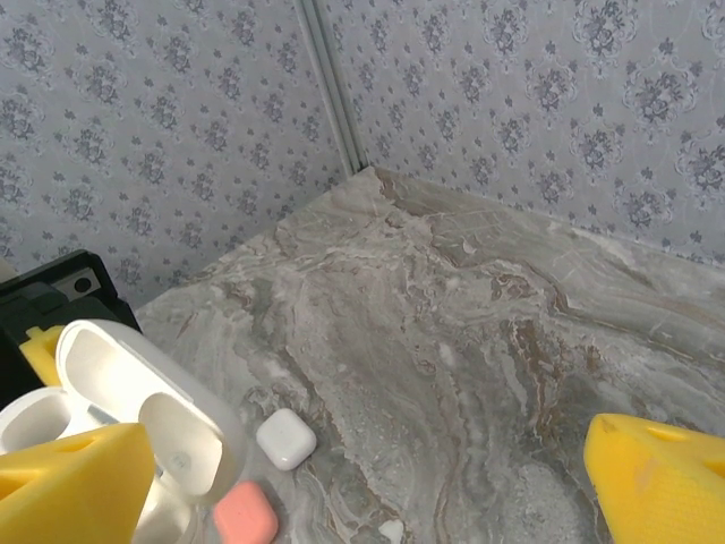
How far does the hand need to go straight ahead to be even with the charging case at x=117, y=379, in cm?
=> 2.0 cm.
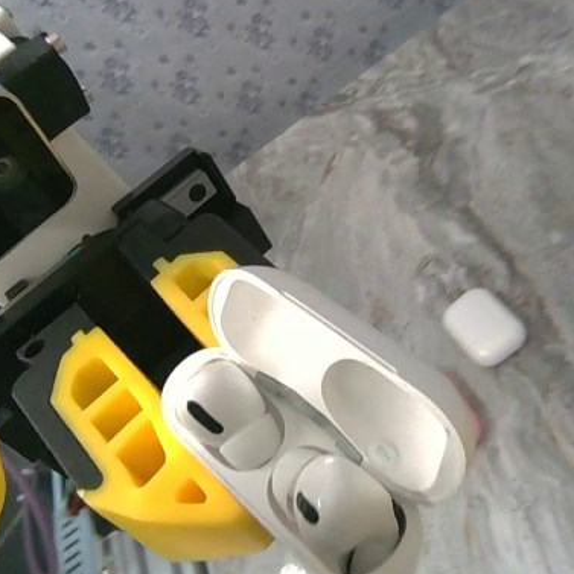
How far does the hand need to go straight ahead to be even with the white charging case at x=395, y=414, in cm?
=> 1.1 cm.
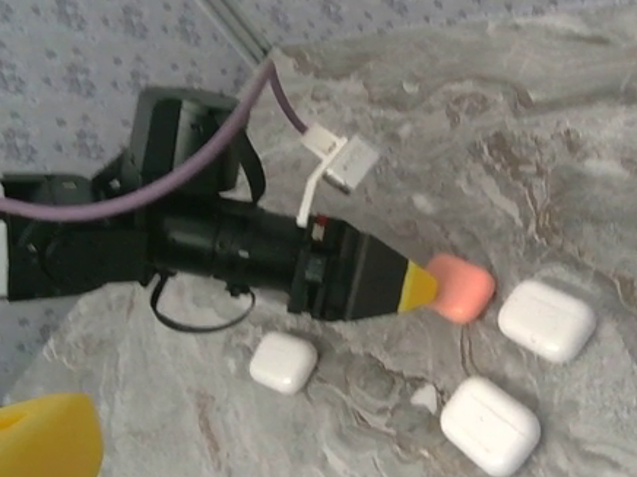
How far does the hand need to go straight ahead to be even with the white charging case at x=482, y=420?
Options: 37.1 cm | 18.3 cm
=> 18.3 cm
